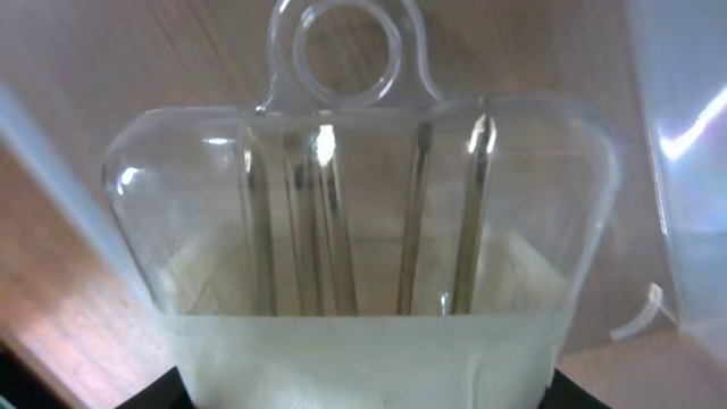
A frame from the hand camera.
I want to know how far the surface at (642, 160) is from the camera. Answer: roughly 0.174 meters
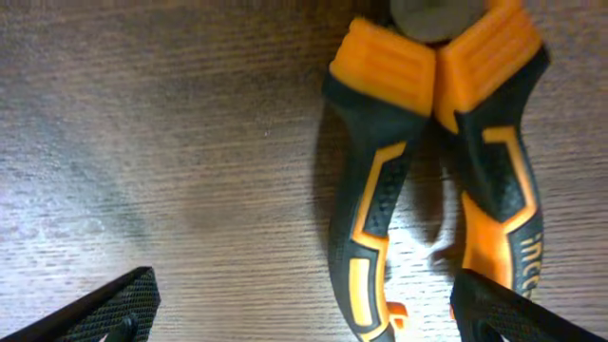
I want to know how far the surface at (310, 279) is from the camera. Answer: roughly 0.117 meters
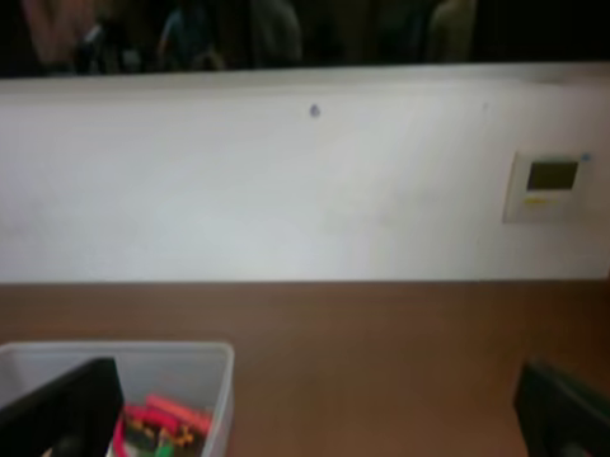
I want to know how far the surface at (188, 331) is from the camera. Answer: roughly 0.705 meters
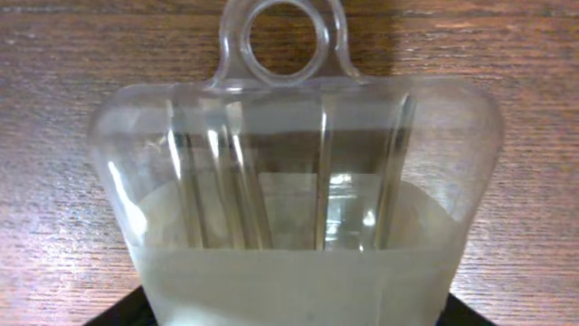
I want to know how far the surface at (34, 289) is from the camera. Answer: roughly 0.104 meters
